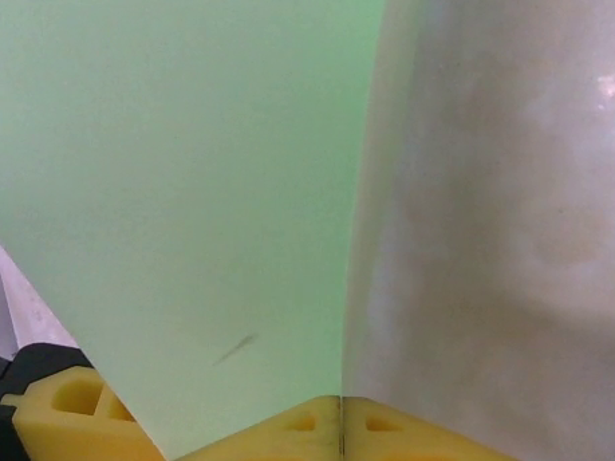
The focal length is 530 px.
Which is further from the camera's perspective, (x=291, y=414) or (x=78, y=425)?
(x=78, y=425)

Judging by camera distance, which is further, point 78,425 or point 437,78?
point 78,425

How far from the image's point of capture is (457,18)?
0.082 meters

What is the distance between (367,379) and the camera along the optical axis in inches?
4.77

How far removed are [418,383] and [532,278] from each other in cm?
3.8

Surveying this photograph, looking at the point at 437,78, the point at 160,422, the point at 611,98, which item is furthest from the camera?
the point at 160,422

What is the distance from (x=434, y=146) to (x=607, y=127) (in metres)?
0.029

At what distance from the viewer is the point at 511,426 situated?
0.092m

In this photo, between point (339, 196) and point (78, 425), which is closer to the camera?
point (339, 196)

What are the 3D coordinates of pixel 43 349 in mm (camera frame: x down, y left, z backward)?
(30, 67, -138)

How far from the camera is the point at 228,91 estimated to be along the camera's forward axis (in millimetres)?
102

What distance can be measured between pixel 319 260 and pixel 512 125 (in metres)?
0.043

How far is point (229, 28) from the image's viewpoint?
99 millimetres

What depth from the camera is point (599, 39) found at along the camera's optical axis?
6.6 centimetres

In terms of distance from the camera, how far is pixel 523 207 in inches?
3.18

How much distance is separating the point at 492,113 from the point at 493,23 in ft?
0.044

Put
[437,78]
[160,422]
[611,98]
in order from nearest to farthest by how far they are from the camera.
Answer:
1. [611,98]
2. [437,78]
3. [160,422]

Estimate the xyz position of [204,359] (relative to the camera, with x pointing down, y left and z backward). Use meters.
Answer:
(0.026, 0.021, -0.108)

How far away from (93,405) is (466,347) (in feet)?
0.297

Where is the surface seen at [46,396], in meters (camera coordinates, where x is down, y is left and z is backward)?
(0.038, 0.060, -0.125)

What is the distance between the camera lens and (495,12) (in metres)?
0.077

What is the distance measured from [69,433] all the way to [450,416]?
3.28 inches

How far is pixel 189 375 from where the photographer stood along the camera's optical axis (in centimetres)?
11.0
